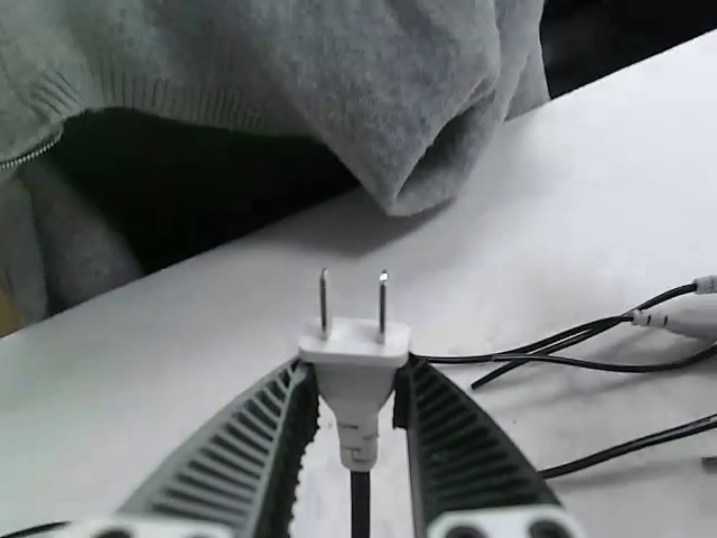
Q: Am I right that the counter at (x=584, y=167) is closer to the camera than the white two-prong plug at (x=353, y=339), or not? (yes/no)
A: no
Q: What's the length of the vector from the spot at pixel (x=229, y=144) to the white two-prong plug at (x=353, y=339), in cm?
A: They're about 31.7 cm apart.
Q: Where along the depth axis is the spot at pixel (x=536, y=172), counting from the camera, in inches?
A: Somewhere near 14.8 in.
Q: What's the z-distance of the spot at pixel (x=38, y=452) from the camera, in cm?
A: Looks like 28.6 cm.
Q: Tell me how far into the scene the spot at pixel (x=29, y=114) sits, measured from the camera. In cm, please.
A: I'd say 30.0 cm.
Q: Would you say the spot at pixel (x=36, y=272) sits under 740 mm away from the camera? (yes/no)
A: yes
